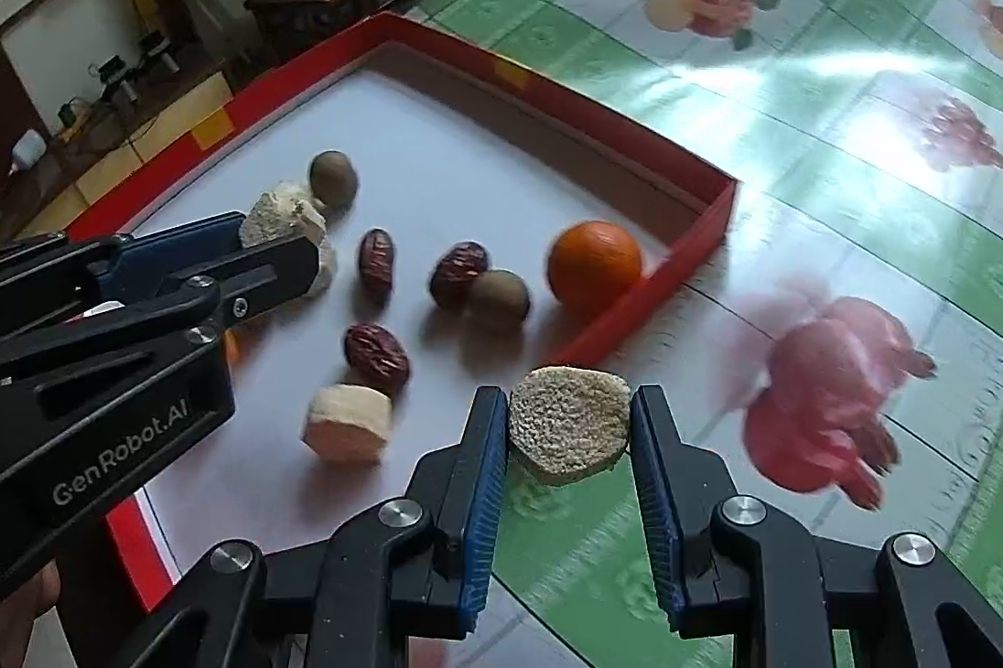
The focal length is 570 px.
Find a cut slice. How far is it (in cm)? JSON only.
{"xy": [566, 415], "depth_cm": 11.5}
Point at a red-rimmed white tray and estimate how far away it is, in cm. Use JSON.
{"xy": [464, 147], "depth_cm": 27.6}
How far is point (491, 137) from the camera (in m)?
0.28
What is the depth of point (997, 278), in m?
0.20
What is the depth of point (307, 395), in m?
0.19
